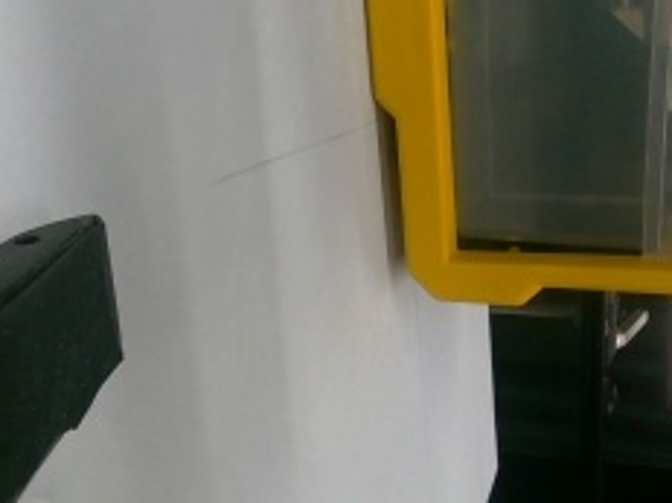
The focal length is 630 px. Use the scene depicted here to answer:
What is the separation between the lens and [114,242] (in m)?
0.12

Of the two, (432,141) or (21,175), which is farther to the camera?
(432,141)

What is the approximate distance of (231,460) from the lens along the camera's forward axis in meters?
0.16

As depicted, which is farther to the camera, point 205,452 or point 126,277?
point 205,452

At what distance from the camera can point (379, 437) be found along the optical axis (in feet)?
0.81

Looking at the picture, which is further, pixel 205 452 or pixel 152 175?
pixel 205 452

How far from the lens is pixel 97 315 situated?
3.23 inches

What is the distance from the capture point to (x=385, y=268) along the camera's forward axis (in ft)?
0.81

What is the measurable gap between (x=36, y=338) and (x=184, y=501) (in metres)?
0.09

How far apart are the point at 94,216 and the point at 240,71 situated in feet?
0.27

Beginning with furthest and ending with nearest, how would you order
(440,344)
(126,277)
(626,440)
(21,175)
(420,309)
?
(626,440)
(440,344)
(420,309)
(126,277)
(21,175)

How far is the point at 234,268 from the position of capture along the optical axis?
15.5 cm

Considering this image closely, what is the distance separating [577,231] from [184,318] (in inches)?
5.80

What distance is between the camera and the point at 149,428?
131mm

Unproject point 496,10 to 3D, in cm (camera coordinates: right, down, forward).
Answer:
(5.5, -8.3, 21.0)

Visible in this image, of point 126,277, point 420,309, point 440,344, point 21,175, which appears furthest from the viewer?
point 440,344

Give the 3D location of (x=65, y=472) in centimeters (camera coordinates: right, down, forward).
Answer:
(-4.6, 3.8, 11.2)

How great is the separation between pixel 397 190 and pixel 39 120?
0.17 metres

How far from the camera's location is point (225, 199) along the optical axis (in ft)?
0.49

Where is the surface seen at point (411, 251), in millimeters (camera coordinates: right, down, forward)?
(29, 0, 237)

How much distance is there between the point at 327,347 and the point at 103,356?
0.12m

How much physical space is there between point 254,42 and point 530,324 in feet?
4.99

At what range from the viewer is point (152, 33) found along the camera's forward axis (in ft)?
0.41
